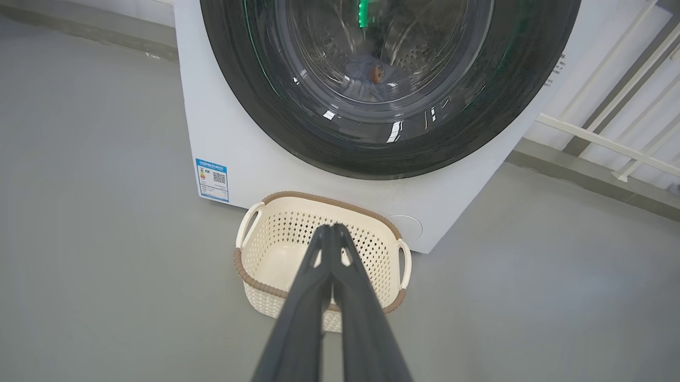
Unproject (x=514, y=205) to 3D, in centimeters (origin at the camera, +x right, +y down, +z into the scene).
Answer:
(66.6, 7.3, 96.1)

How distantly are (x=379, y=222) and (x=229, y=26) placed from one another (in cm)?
41.4

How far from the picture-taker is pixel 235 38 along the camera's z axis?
1.155 ft

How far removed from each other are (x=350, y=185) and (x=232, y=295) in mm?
302

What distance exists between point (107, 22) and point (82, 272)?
3.686ft

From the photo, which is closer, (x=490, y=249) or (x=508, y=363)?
(x=508, y=363)

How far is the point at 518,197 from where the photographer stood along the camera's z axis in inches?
39.95

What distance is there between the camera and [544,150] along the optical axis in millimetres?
1319

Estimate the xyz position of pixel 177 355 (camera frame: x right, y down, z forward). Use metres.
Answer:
(-0.244, 0.258, 0.383)

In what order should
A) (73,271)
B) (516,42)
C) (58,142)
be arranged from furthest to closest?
(58,142), (73,271), (516,42)

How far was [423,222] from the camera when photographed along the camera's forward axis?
1.870 feet

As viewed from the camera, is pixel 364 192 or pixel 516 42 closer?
pixel 516 42

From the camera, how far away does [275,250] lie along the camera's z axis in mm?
558

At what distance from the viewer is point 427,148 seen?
41.5cm

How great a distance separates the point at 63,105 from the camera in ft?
2.377

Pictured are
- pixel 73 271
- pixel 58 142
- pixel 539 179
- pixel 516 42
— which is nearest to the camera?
pixel 516 42

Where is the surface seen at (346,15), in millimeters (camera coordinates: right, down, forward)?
(12, -251, 373)

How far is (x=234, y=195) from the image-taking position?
58.3 centimetres

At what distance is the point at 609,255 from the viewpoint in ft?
2.850

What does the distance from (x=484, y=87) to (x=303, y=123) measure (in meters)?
0.273

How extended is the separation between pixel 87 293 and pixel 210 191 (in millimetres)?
273

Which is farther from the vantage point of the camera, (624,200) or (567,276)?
(624,200)

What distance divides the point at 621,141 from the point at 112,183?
2.073 meters
